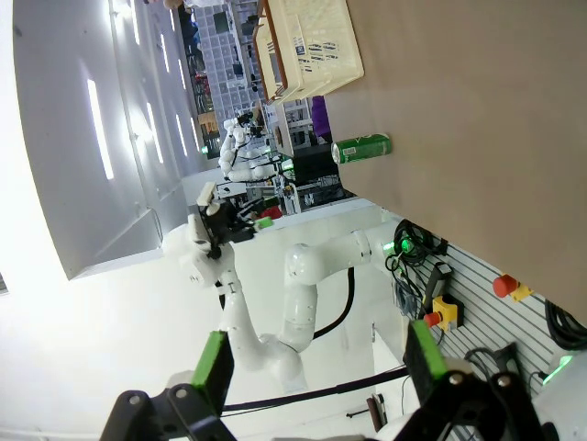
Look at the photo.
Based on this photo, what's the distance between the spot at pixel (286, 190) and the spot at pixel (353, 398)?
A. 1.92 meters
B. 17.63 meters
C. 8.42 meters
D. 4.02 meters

A. 1.92 meters

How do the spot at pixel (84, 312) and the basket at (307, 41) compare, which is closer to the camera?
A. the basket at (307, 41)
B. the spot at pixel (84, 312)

A. the basket at (307, 41)

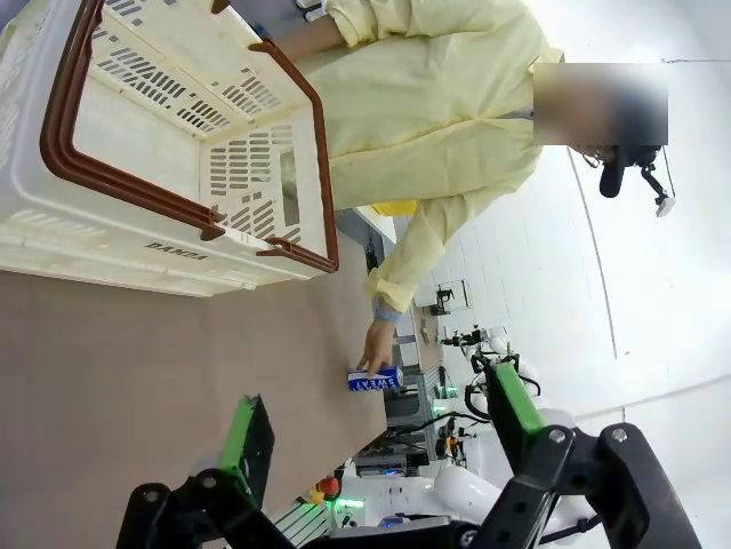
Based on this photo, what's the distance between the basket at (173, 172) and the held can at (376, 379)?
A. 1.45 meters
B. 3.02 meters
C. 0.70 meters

C. 0.70 meters

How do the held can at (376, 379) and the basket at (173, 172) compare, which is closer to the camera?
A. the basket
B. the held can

A. the basket

